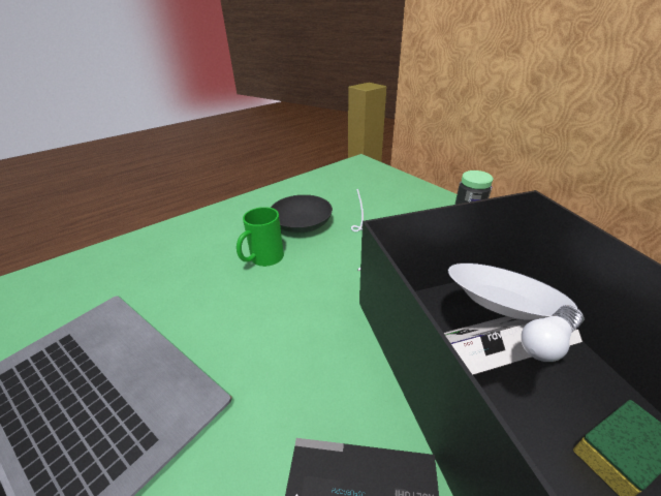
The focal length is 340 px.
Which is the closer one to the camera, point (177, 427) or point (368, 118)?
point (177, 427)

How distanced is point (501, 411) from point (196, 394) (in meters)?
0.396

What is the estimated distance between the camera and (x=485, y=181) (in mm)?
633

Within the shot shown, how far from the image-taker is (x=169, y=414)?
43.0 cm

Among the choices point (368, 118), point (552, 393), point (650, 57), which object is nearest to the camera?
point (552, 393)

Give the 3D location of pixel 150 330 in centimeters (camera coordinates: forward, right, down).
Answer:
(54.1, -28.7, 13.1)

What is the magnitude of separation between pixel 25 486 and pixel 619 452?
0.640 m

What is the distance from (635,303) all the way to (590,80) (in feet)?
1.768

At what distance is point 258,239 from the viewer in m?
0.639

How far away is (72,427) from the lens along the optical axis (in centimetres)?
42.0

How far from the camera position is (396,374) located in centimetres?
47.2

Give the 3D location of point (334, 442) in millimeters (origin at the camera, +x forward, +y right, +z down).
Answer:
(397, 4, 228)

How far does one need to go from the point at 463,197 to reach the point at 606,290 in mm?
278

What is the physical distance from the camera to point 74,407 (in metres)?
0.440

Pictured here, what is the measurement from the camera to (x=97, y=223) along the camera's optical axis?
2.396 metres

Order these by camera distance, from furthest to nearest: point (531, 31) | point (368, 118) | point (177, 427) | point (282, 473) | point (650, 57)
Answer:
point (368, 118), point (531, 31), point (650, 57), point (177, 427), point (282, 473)

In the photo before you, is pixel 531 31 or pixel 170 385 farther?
pixel 531 31

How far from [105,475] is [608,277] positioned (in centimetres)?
66.5

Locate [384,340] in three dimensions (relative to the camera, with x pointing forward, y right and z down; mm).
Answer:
(493, 79, 134)

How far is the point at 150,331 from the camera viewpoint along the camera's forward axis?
1.768ft

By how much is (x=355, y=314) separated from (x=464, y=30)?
80.4 centimetres

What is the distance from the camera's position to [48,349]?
514mm

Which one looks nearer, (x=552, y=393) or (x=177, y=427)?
(x=177, y=427)
